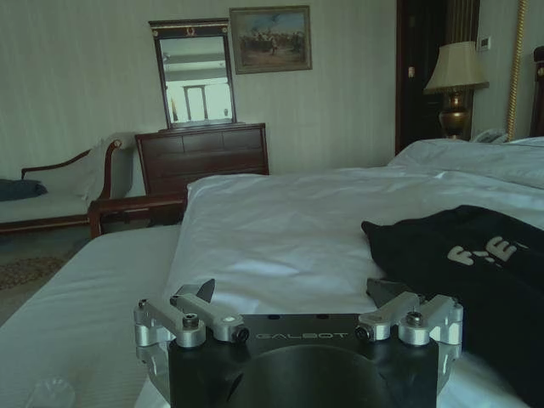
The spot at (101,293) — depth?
95 cm
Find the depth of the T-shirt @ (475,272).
53 cm
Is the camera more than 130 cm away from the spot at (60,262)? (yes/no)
Yes
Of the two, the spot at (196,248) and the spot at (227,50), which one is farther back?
The spot at (227,50)
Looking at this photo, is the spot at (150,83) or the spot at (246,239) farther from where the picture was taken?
The spot at (150,83)
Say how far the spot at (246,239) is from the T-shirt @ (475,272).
46 cm
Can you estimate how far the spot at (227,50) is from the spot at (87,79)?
137 cm
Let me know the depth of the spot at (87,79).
318 cm
